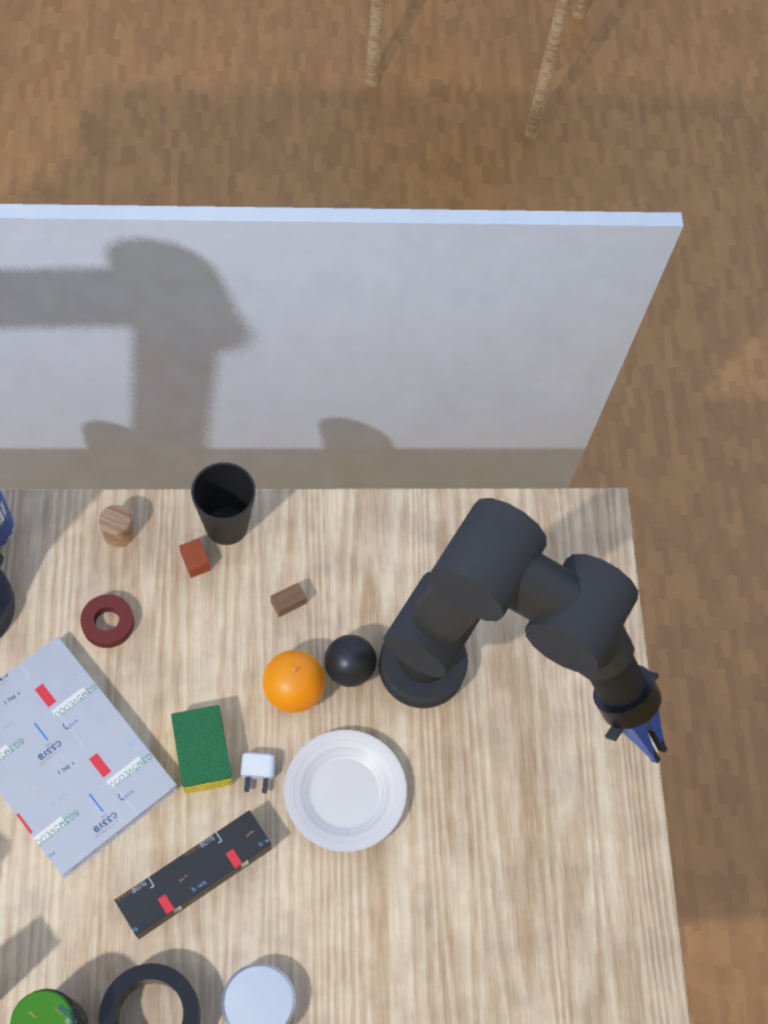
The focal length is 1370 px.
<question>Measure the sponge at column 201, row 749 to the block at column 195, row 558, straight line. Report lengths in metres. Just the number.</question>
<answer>0.26</answer>
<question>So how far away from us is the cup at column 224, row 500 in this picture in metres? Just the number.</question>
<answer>1.83</answer>
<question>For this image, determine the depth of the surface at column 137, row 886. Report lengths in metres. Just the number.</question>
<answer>1.60</answer>
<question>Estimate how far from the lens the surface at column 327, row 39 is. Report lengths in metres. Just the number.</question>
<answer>3.14</answer>
